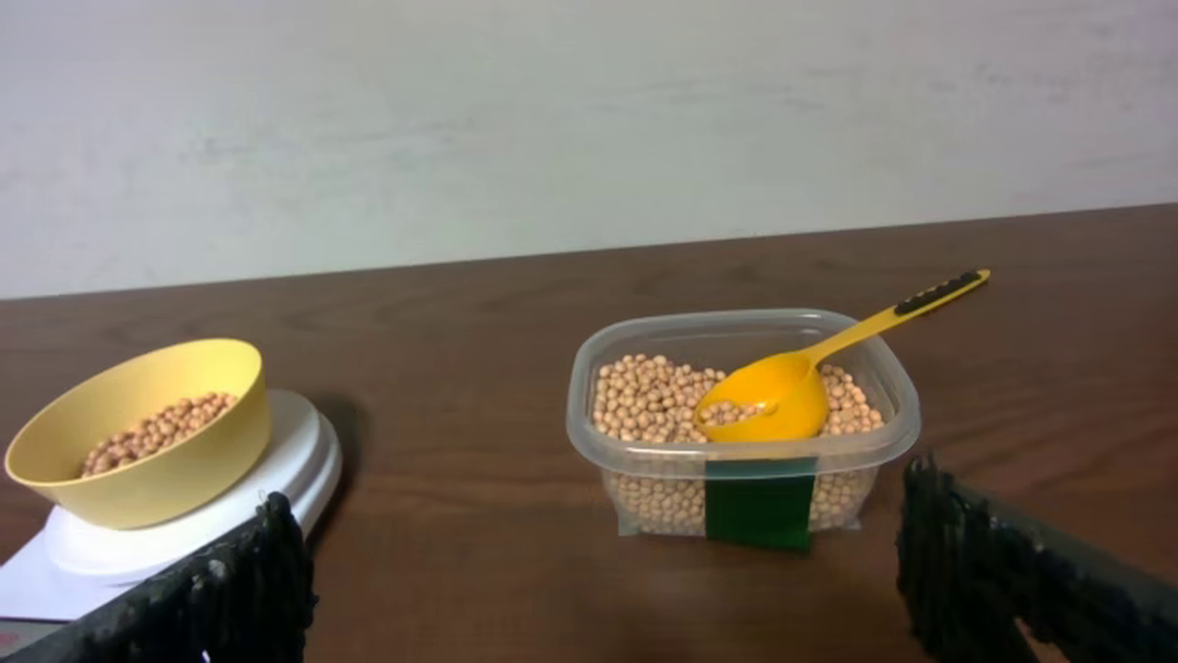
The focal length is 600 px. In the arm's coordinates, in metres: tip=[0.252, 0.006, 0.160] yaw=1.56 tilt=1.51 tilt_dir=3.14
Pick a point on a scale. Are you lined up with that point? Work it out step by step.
Scale: at (83, 562)
Spot straight below the gripper: below the image
Error right in the image ~ -0.260 m
Error up in the image ~ 0.131 m
Image right, in the arm's axes = (cos(yaw), sin(yaw)) = (cos(1.56), sin(1.56)) = (0.011, 1.000)
Image up, in the arm's axes = (-sin(yaw), cos(yaw)) = (-1.000, 0.011)
Move = error right * image right + error up * image up = -0.260 * (0.011, 1.000) + 0.131 * (-1.000, 0.011) = (-0.134, -0.259) m
Goal = tip + move = (0.252, 0.006) + (-0.134, -0.259) = (0.118, -0.253) m
Distance to move = sqrt((-0.134)**2 + (-0.259)**2) = 0.292 m
Lined up (within 0.02 m)? 0.292 >= 0.02, so no
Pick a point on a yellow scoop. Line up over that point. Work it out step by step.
Yellow scoop: at (775, 383)
Spot straight below the gripper: below the image
Error right in the image ~ 0.086 m
Error up in the image ~ 0.188 m
Image right, in the arm's axes = (cos(yaw), sin(yaw)) = (cos(1.56), sin(1.56)) = (0.011, 1.000)
Image up, in the arm's axes = (-sin(yaw), cos(yaw)) = (-1.000, 0.011)
Move = error right * image right + error up * image up = 0.086 * (0.011, 1.000) + 0.188 * (-1.000, 0.011) = (-0.187, 0.088) m
Goal = tip + move = (0.252, 0.006) + (-0.187, 0.088) = (0.065, 0.094) m
Distance to move = sqrt((-0.187)**2 + 0.088**2) = 0.207 m
Lined up before the move (within 0.02 m)? 0.207 >= 0.02, so no
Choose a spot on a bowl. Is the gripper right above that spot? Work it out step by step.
Bowl: at (137, 496)
Spot straight below the gripper: below the image
Error right in the image ~ -0.220 m
Error up in the image ~ 0.137 m
Image right, in the arm's axes = (cos(yaw), sin(yaw)) = (cos(1.56), sin(1.56)) = (0.011, 1.000)
Image up, in the arm's axes = (-sin(yaw), cos(yaw)) = (-1.000, 0.011)
Move = error right * image right + error up * image up = -0.220 * (0.011, 1.000) + 0.137 * (-1.000, 0.011) = (-0.139, -0.218) m
Goal = tip + move = (0.252, 0.006) + (-0.139, -0.218) = (0.113, -0.212) m
Distance to move = sqrt((-0.139)**2 + (-0.218)**2) = 0.259 m
Lined up (within 0.02 m)? 0.259 >= 0.02, so no
